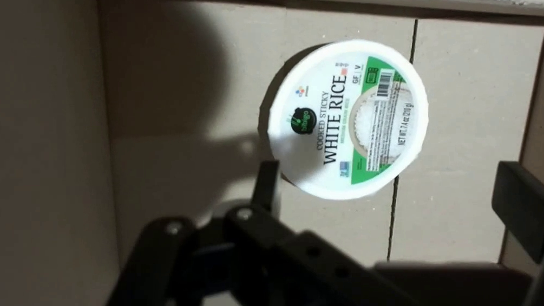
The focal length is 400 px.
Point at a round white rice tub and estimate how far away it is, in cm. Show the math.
Position in the image: (347, 121)
Edge pixels: (259, 131), (428, 109)
Size in the image = √((428 − 259)² + (131 − 109)²) = 170 px
Real size ≈ 14.6 cm
Depth = focal length × real size / size in the image = 400 × 14.6 / 170 = 34.4 cm
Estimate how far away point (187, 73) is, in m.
0.312
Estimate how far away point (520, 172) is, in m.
0.144
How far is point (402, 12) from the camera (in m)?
0.343
